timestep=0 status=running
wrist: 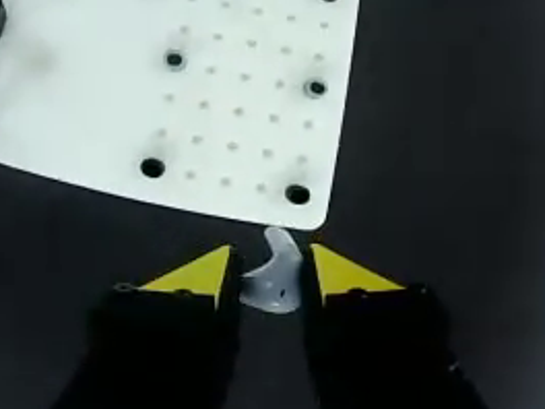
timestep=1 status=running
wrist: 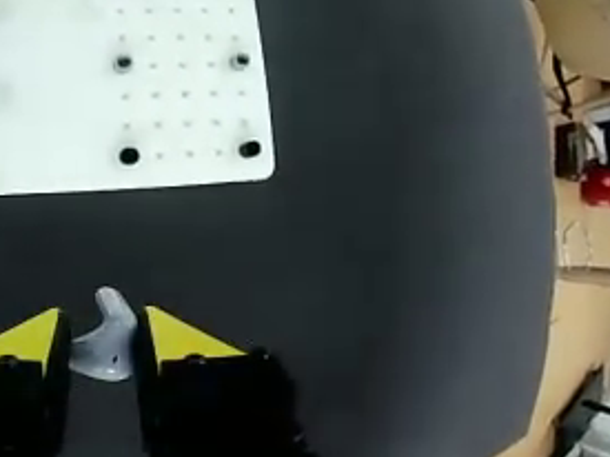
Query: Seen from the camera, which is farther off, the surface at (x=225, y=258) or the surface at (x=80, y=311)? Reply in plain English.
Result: The surface at (x=225, y=258), by depth.
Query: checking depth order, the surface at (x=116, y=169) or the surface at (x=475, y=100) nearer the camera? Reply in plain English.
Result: The closer one is the surface at (x=116, y=169).
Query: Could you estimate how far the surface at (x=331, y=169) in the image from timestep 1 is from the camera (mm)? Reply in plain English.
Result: The camera is 350 millimeters from the surface at (x=331, y=169) in the image from timestep 1.
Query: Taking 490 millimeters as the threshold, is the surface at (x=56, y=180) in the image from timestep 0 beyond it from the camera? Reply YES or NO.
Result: NO.
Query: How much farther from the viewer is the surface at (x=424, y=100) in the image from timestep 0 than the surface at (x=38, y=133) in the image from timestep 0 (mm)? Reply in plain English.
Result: by 34 millimeters
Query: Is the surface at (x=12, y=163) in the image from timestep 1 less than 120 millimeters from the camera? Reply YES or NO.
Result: NO.
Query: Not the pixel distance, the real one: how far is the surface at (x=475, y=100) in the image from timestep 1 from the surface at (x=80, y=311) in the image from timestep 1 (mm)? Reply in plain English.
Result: Close to 385 millimeters.
